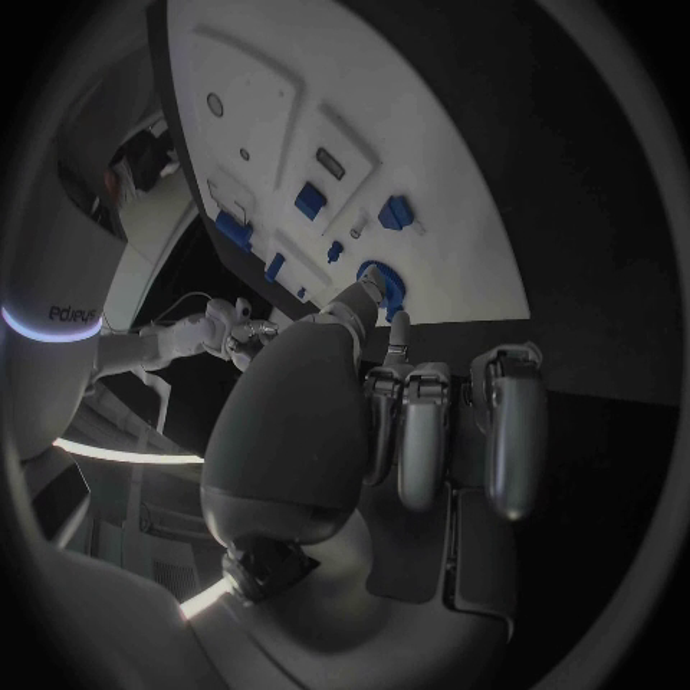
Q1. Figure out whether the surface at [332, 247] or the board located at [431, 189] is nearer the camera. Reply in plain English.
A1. Looking at the board located at [431, 189] and the surface at [332, 247], what sits nearer the lens is the board located at [431, 189].

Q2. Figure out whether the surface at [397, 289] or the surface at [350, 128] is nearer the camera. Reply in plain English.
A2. Looking at the surface at [350, 128] and the surface at [397, 289], what sits nearer the lens is the surface at [350, 128].

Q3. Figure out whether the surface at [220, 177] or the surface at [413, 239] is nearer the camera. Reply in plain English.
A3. Looking at the surface at [413, 239] and the surface at [220, 177], what sits nearer the lens is the surface at [413, 239].

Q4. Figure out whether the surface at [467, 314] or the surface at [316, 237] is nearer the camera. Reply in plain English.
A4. Looking at the surface at [316, 237] and the surface at [467, 314], what sits nearer the lens is the surface at [467, 314].

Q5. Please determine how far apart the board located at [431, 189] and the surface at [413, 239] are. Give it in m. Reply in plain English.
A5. The board located at [431, 189] and the surface at [413, 239] are 0.047 meters apart.

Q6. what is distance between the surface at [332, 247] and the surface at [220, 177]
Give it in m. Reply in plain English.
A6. The real-world distance between the surface at [332, 247] and the surface at [220, 177] is approximately 0.170 meters.

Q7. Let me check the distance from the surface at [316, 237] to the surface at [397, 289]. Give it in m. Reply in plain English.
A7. The distance from the surface at [316, 237] to the surface at [397, 289] is 0.110 meters.

